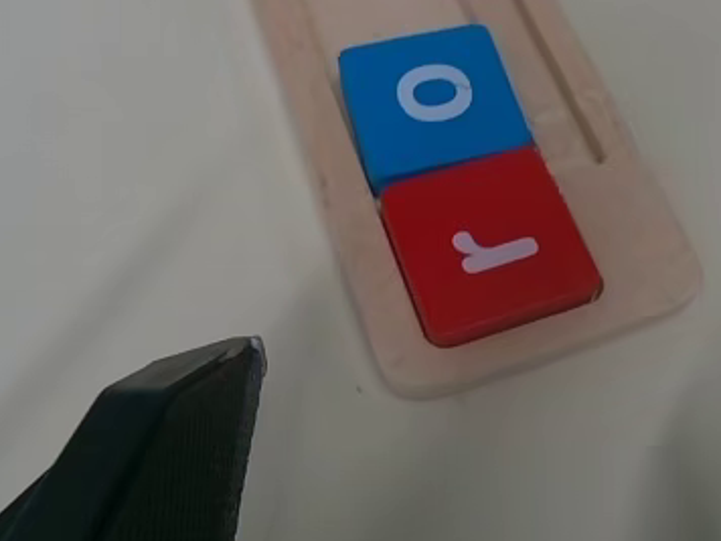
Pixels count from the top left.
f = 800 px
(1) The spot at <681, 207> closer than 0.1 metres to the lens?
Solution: No
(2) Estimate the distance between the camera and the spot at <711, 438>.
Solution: Approximately 0.138 metres
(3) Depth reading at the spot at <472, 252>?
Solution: Approximately 0.145 metres
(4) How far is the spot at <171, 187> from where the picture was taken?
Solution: Approximately 0.177 metres
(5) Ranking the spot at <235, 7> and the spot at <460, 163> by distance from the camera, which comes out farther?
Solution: The spot at <235, 7>
